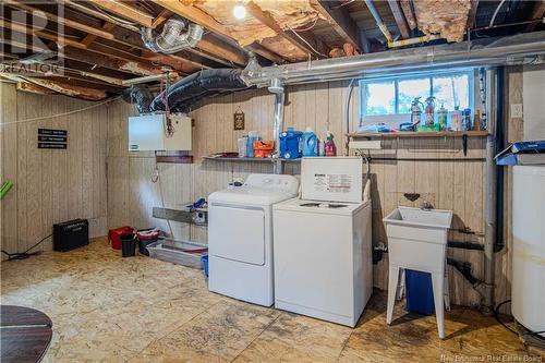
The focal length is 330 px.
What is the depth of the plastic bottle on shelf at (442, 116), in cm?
287.7
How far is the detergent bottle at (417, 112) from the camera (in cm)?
297.7
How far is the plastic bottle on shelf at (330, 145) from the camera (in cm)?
339.6
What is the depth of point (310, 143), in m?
3.396
